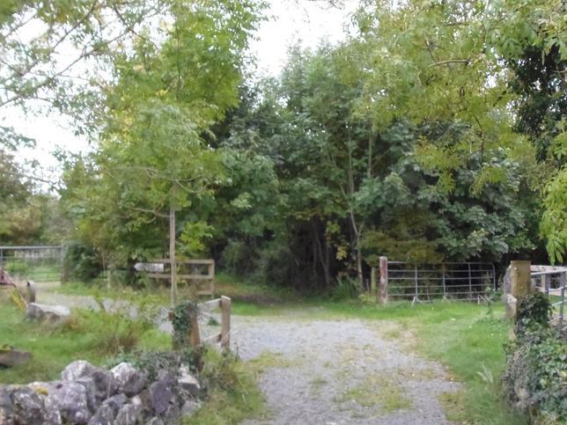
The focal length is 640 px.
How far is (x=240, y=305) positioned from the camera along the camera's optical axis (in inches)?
695

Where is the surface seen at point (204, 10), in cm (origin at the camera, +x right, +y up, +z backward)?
(-91, 233, -741)

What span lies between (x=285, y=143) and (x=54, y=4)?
12705mm

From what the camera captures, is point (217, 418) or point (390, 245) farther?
point (390, 245)

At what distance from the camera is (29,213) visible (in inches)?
951

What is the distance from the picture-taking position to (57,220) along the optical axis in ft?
62.0

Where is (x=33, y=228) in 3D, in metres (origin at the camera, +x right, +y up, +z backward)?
(-11.53, -0.73, -29.90)

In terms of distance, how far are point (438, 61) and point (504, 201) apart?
41.0 feet

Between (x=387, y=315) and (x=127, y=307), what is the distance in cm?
860

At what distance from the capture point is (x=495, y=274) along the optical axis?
775 inches

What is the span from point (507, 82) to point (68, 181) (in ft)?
17.1

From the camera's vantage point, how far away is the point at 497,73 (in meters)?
7.71

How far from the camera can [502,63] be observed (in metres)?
7.45

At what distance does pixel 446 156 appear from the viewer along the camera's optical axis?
8.24 metres

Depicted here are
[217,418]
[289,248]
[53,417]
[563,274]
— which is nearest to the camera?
[53,417]

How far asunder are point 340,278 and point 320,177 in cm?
333

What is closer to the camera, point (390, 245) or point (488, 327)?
point (488, 327)

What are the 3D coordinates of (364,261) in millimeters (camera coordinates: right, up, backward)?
(2477, -1513, -19517)

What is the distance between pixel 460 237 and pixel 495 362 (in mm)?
10007

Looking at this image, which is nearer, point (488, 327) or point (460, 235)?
point (488, 327)

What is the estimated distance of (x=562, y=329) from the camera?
6.89 metres

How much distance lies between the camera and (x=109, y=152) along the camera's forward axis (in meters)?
7.22

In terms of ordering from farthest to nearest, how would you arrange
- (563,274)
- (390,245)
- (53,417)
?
(390,245)
(563,274)
(53,417)
